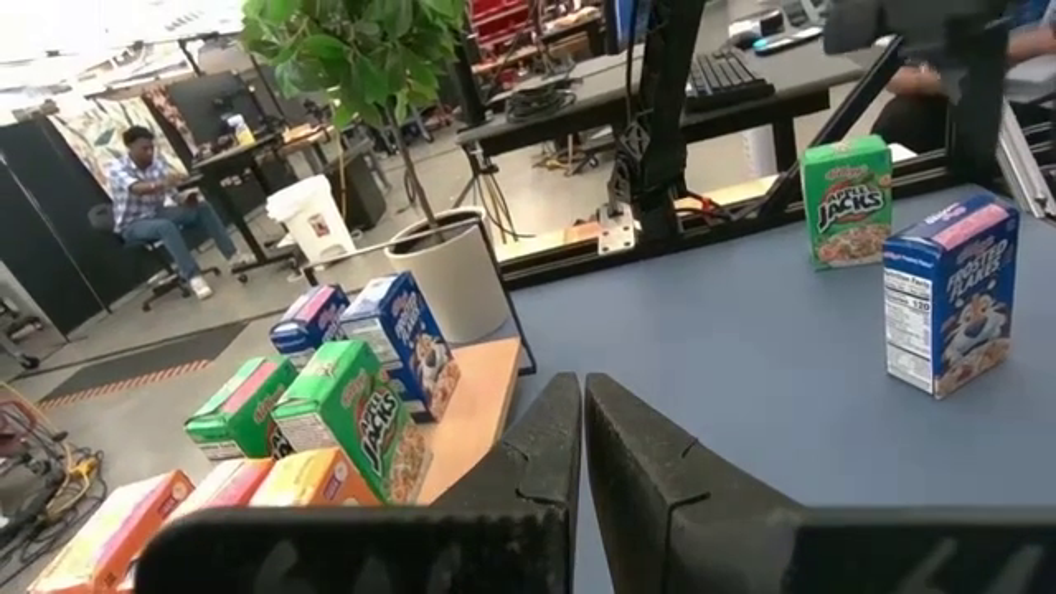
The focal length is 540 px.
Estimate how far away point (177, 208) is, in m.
3.795
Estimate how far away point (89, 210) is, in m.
4.173
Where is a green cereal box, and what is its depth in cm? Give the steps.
Pixel: (845, 172)
Edges: (843, 142), (856, 265)
Size in the image = sqrt((856 - 843)^2 + (265 - 142)^2) = 124 px
Real size ≈ 12.7 cm
Distance from the camera = focal length * real size / size in the image = 540 * 12.7 / 124 = 55.3 cm
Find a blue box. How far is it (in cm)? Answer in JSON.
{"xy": [951, 254], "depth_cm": 33.4}
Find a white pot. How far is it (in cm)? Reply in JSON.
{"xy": [452, 269], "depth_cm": 60.6}
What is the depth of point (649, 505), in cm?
6.4
